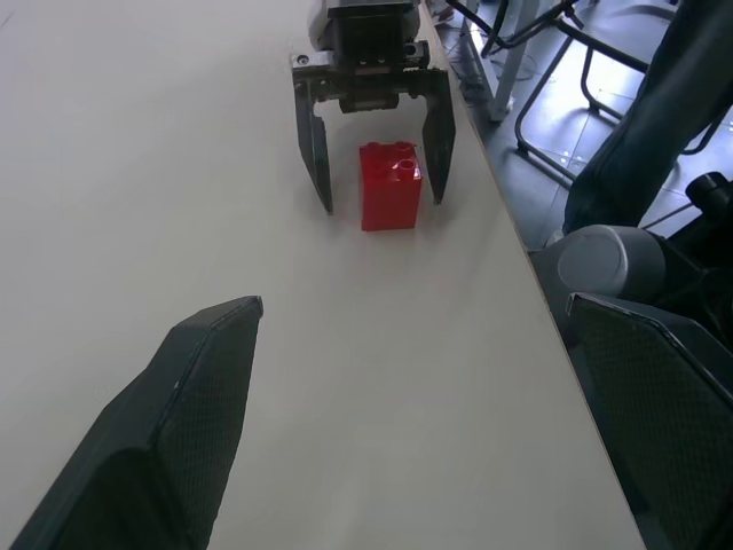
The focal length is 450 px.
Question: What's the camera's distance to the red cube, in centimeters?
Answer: I'd say 23.7 cm.

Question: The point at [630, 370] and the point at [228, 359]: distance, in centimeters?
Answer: Best guess: 7.1 cm.

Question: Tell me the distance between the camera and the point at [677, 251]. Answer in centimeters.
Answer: Somewhere near 43.4 cm.

